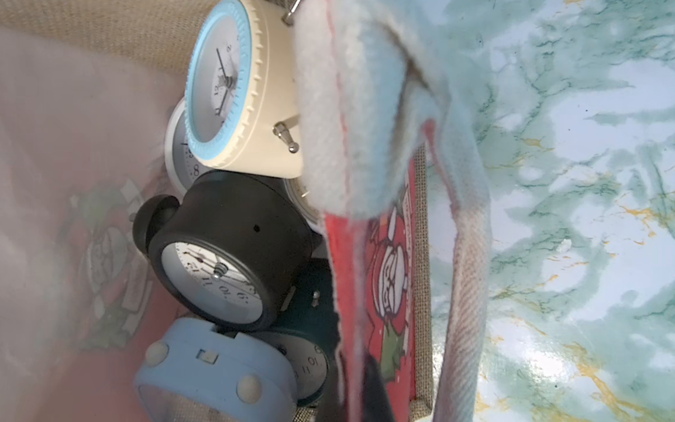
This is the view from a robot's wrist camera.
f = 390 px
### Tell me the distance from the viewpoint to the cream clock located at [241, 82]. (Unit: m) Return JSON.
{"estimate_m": 0.161}

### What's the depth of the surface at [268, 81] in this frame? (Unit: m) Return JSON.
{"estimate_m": 0.162}

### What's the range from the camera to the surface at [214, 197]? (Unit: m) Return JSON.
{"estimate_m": 0.225}

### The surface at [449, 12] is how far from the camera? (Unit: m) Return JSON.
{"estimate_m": 0.281}

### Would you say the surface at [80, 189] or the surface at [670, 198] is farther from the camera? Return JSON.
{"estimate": "surface at [670, 198]"}

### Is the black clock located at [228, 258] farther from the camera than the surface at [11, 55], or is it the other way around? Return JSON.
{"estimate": "black clock located at [228, 258]"}

